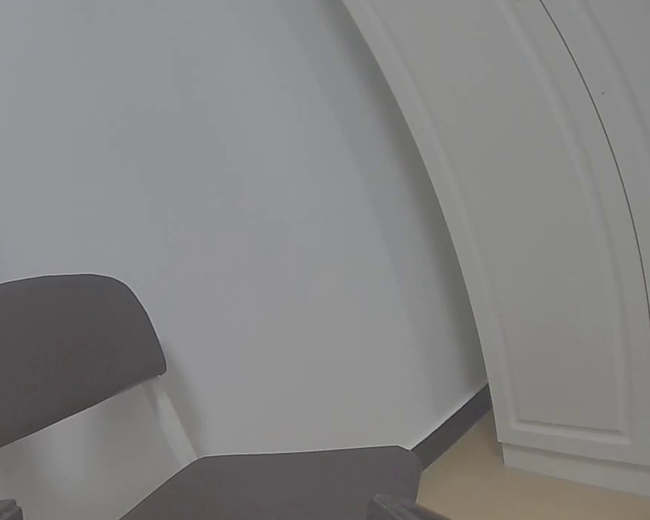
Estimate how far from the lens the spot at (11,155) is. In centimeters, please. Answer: about 57.2 centimeters
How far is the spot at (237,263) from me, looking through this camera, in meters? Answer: about 0.822 meters
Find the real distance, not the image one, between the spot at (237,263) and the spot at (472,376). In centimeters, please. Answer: about 89.3 centimeters
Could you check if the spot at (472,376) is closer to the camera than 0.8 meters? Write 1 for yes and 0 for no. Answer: 0
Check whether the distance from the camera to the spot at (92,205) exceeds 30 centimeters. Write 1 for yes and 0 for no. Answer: 1
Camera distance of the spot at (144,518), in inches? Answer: about 14.8 inches
